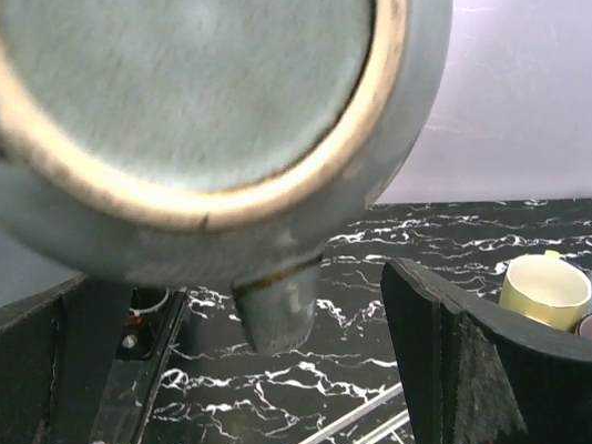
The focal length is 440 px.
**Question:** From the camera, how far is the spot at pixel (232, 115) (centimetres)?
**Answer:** Roughly 6.0 cm.

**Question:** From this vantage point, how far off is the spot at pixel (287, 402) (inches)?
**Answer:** 20.2 in or so.

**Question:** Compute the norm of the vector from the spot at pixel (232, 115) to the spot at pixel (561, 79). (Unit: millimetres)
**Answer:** Around 801 mm, point to point.

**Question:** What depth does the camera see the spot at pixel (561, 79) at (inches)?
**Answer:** The depth is 27.6 in.

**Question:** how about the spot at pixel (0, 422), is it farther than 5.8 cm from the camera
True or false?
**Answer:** True.

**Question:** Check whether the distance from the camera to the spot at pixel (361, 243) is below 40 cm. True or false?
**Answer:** False.

